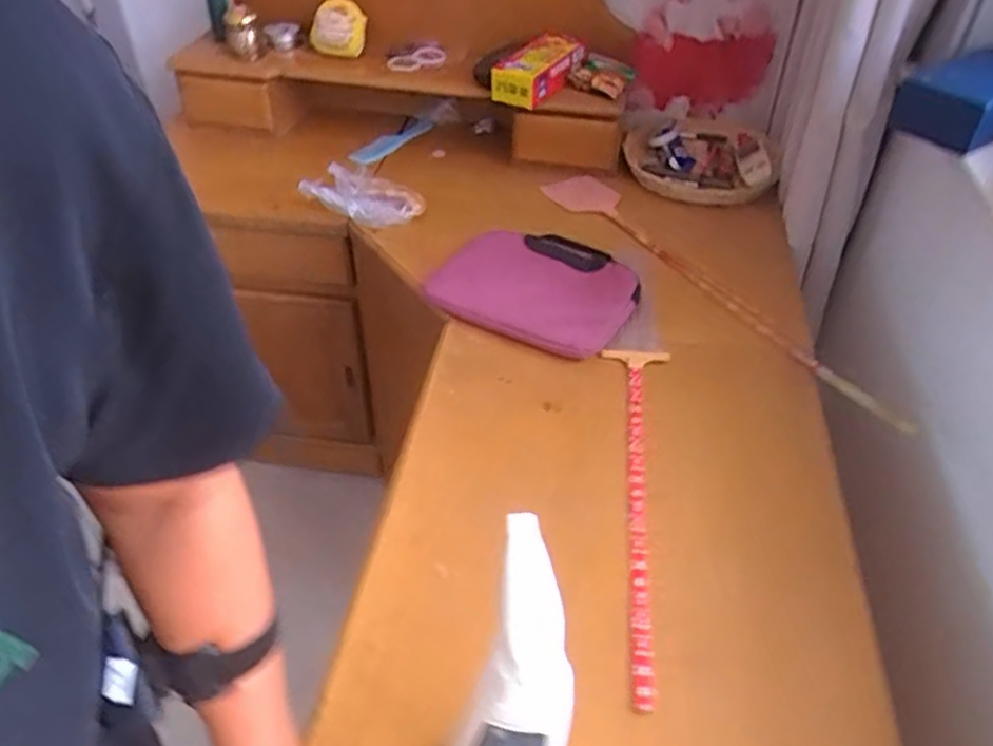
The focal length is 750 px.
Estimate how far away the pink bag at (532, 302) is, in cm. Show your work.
Edges: (450, 256), (628, 320)
Real size ≈ 27.6 cm
Size in pixels = sqrt((628 - 450)^2 + (320 - 256)^2) = 189 px
Distance from the camera = focal length * real size / size in pixels = 750 * 27.6 / 189 = 109.5 cm
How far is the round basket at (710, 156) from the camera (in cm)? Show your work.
Edges: (622, 152), (779, 173)
Real size ≈ 29.8 cm
Size in pixels = sqrt((779 - 622)^2 + (173 - 152)^2) = 158 px
Distance from the camera = focal length * real size / size in pixels = 750 * 29.8 / 158 = 141.5 cm
